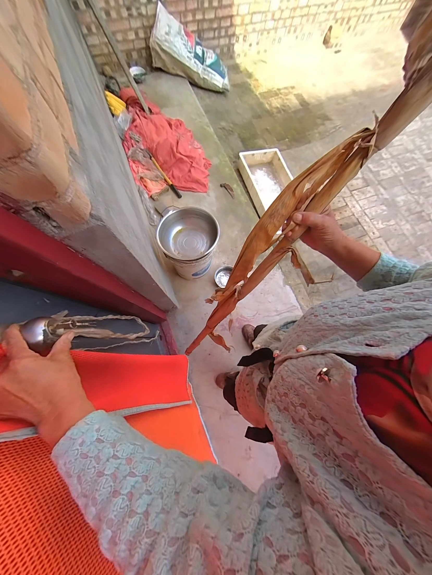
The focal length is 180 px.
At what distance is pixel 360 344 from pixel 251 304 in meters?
1.060

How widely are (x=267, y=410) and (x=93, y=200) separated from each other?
46.6 centimetres

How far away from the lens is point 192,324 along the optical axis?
48.02 inches

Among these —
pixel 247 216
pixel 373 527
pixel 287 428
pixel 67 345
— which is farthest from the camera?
pixel 247 216

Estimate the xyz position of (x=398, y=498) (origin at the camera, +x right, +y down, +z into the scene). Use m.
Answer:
(0.127, 0.147, 0.126)

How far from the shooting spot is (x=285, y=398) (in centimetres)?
24.3

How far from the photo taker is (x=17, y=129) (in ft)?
0.662

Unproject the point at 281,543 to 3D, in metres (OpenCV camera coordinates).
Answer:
(0.050, 0.197, 0.140)

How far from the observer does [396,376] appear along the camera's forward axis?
15.3cm

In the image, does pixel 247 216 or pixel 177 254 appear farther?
pixel 247 216

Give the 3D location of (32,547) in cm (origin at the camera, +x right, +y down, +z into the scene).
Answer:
(-18.0, 25.6, 17.9)

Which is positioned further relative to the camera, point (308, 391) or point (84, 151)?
point (84, 151)

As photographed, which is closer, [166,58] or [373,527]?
[373,527]

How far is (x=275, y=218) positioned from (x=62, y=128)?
42.1 cm

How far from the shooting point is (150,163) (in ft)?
4.811

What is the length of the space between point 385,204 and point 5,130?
234.6 cm

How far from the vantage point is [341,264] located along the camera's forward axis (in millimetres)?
379

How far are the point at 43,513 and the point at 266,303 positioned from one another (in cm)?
121.5

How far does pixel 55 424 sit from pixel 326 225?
486 millimetres

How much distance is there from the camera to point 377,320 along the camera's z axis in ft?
0.652

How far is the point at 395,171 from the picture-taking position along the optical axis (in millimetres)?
1684

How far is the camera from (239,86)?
1.865m

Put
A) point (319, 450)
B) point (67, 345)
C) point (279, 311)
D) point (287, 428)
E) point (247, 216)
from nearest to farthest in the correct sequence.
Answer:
point (319, 450) < point (287, 428) < point (67, 345) < point (279, 311) < point (247, 216)
